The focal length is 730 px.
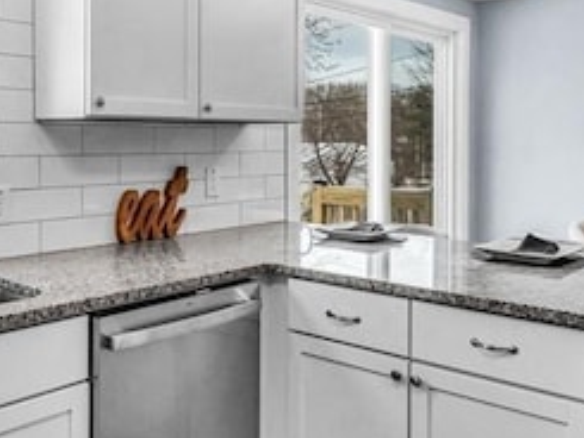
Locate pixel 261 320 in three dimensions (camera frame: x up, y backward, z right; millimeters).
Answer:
(-305, -2313, -102)

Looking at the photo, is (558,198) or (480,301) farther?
(558,198)

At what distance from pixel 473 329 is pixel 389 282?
250 mm

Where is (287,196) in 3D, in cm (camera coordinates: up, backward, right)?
(12, -354, -3)

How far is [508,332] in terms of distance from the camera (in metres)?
1.83

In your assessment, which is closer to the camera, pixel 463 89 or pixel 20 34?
pixel 20 34

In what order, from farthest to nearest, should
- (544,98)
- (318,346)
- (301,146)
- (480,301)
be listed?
1. (544,98)
2. (301,146)
3. (318,346)
4. (480,301)

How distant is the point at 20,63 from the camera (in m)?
2.33

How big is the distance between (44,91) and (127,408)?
1.09m

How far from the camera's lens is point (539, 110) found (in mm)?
4884

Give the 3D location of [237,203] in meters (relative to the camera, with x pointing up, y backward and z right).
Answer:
(0.08, -3.24, -0.25)

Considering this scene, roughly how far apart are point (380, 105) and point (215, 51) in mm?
1881

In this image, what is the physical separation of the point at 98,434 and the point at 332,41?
271 centimetres

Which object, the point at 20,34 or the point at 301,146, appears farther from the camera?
the point at 301,146

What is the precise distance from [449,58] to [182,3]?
9.29 ft

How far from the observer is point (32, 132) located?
2396 mm

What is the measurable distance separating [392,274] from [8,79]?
1.36 meters

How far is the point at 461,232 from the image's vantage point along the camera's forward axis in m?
5.02

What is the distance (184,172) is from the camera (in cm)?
291

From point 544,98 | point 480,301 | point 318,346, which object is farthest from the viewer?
point 544,98

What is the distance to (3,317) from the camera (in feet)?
5.26

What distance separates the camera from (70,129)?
2515 mm

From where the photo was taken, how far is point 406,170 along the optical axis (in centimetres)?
461
